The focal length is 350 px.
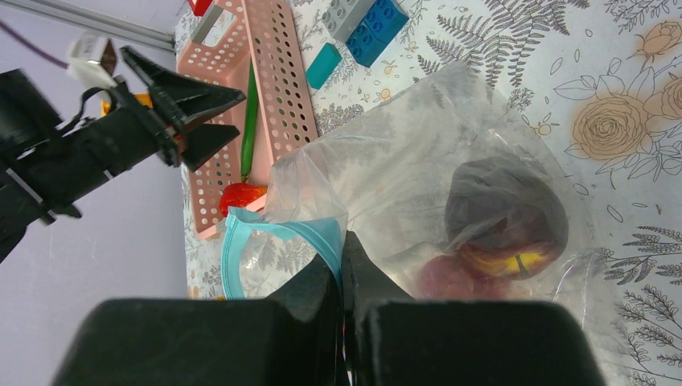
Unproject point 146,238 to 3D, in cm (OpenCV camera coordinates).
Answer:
(-43.4, 9.1, 75.9)

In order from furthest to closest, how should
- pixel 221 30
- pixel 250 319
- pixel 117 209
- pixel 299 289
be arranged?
pixel 117 209
pixel 221 30
pixel 299 289
pixel 250 319

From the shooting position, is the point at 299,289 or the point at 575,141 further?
the point at 575,141

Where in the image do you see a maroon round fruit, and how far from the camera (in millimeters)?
[503, 213], 250 millimeters

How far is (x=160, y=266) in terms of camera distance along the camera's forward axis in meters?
0.769

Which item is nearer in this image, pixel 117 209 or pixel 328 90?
pixel 328 90

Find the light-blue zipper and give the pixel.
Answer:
(240,242)

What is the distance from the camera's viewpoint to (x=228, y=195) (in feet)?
1.592

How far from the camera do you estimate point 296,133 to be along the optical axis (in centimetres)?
40.0

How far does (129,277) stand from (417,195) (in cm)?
69.3

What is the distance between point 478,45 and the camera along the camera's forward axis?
29.0 centimetres

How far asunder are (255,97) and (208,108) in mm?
164

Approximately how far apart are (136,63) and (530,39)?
35.2 centimetres

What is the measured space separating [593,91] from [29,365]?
88.3 cm

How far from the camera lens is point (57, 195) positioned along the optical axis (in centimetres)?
30.7

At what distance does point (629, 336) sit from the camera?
8.62 inches

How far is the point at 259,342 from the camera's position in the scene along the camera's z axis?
0.031m

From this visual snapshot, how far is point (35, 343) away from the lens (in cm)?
60.7

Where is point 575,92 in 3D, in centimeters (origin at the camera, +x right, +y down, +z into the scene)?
(16.2, -7.3, 24.1)
